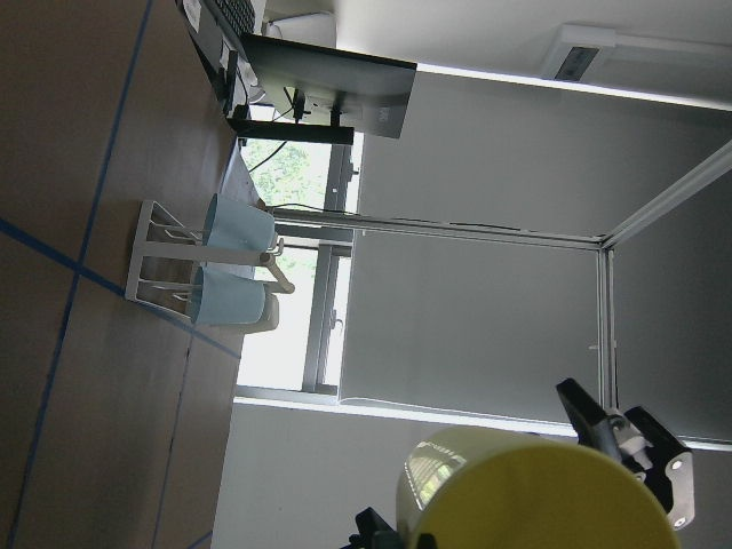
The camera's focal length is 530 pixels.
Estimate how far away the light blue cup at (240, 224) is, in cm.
69.6
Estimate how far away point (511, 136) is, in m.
2.710
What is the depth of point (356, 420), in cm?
243.0
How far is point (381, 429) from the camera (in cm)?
242.5
